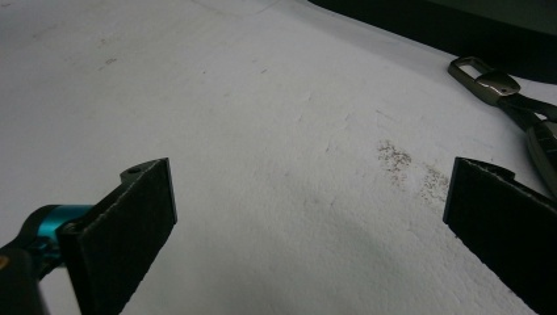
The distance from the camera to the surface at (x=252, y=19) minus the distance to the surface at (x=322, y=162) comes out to 3.4 inches.
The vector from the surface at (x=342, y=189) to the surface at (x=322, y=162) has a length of 0.8 inches.
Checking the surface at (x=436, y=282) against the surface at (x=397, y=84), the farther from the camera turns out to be the surface at (x=397, y=84).
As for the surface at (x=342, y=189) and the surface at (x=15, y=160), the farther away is the surface at (x=15, y=160).
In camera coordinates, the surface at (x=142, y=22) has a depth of 10.1 inches.
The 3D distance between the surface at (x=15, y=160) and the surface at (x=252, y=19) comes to 7.8 inches.
